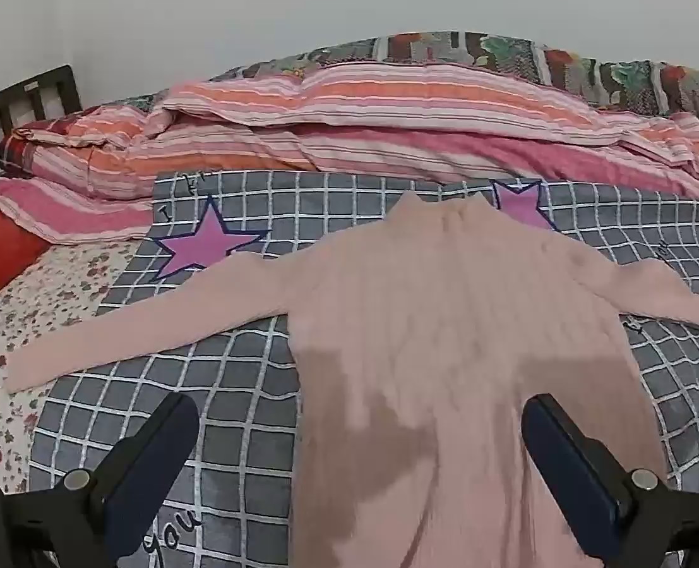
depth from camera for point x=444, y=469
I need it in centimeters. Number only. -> 26.4
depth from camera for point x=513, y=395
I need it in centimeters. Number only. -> 30.6
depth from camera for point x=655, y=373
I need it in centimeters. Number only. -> 30.2
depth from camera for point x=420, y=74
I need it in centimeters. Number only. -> 55.7
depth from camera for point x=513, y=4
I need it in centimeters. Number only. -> 56.6
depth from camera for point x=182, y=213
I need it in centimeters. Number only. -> 58.4
